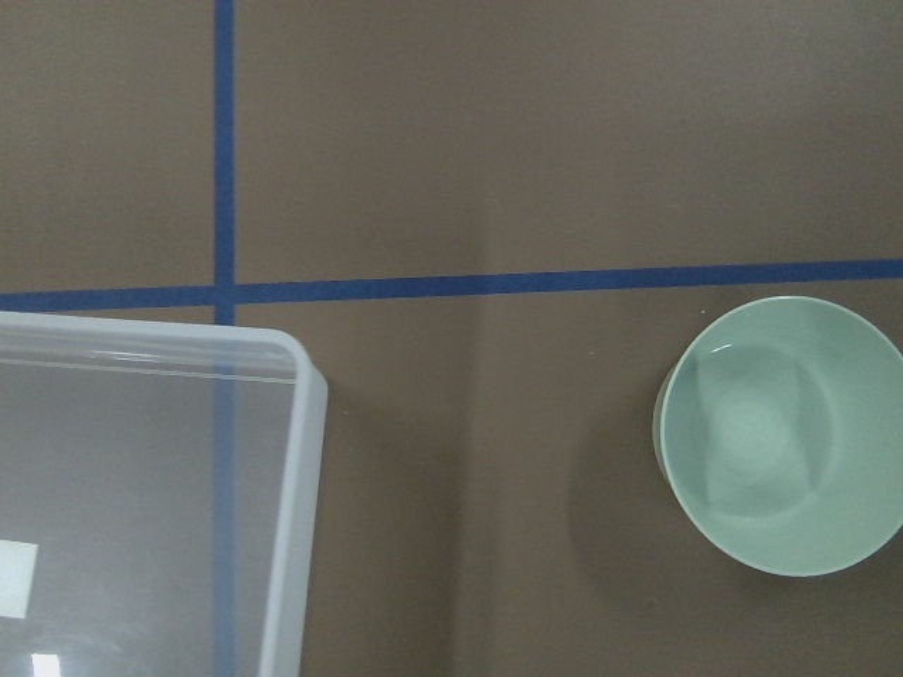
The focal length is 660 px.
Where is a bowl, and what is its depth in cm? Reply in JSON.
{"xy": [779, 416], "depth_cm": 32.6}
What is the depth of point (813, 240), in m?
0.336
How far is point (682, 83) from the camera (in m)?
0.340
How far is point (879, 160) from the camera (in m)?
0.341
